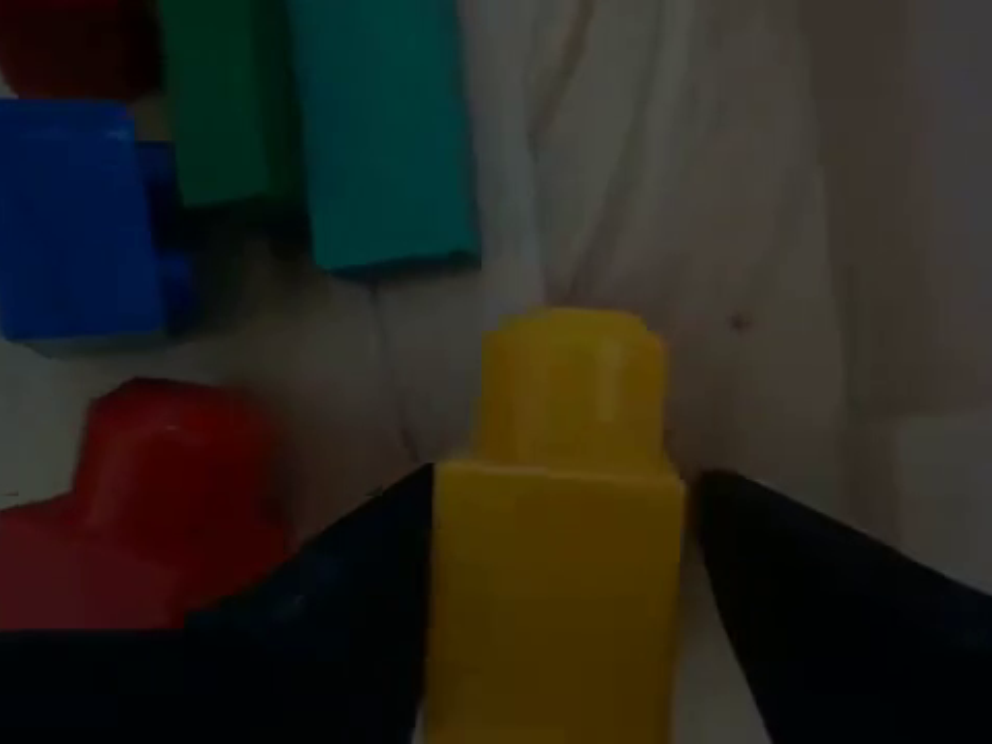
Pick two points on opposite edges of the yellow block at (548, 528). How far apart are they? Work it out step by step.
Actual size ~ 2.9 cm
Opposite edges: (435, 523), (681, 535)
Size in the image = sqrt((681 - 435)**2 + (535 - 523)**2) = 246 px
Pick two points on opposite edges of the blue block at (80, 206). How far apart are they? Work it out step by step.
Actual size ~ 3.1 cm
Opposite edges: (64, 101), (102, 342)
Size in the image = sqrt((102 - 64)**2 + (342 - 101)**2) = 244 px
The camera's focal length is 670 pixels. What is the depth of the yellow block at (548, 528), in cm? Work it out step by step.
Distance = focal length * actual size / size in the image = 670 * 2.9 / 246 = 7.9 cm
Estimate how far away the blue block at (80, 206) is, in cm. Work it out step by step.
Distance = focal length * actual size / size in the image = 670 * 3.1 / 244 = 8.5 cm
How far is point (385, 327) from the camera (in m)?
0.112
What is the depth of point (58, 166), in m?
0.085
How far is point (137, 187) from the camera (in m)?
0.089
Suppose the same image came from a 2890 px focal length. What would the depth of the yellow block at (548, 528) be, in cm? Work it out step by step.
Distance = focal length * actual size / size in the image = 2890 * 2.9 / 246 = 34.1 cm
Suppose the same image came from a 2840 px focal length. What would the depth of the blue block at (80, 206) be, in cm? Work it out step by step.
Distance = focal length * actual size / size in the image = 2840 * 3.1 / 244 = 36.1 cm
